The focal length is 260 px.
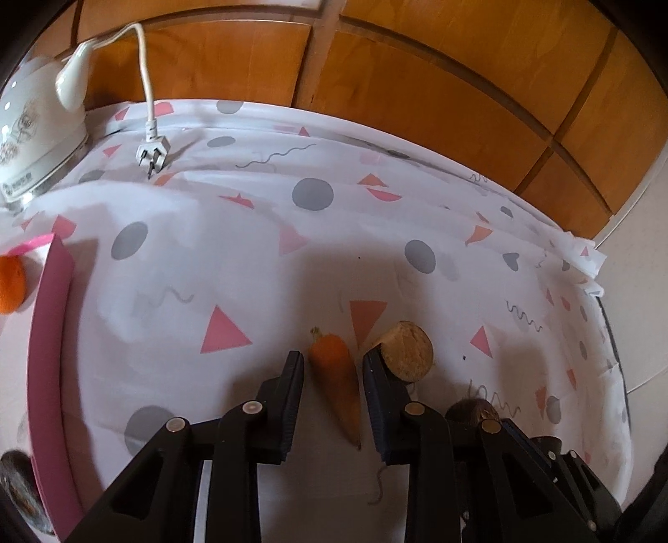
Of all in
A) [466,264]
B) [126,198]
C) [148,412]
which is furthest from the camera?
[466,264]

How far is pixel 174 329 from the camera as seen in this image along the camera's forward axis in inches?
4.36

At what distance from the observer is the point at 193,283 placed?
0.126 m

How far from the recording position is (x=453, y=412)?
0.127m

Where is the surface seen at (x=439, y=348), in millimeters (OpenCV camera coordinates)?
(72, 38, 157)

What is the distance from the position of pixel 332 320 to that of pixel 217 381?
7.1cm

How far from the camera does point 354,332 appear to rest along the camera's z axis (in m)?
0.145

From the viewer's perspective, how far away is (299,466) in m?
0.096

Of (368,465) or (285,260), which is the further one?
(285,260)

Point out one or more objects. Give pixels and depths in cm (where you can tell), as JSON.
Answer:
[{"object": "orange carrot", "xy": [336, 378], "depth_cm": 11.9}, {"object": "white kettle", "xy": [29, 125]}, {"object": "pink tray", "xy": [46, 334]}]

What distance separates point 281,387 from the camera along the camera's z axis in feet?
0.295

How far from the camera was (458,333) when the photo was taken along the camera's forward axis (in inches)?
6.65

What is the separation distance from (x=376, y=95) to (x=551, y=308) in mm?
342

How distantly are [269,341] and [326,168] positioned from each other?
170mm

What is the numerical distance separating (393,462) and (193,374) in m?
0.093

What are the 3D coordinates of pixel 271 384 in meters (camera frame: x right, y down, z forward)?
(-0.024, 0.036, 0.094)

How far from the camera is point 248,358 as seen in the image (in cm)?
11.8

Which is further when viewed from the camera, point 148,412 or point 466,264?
point 466,264
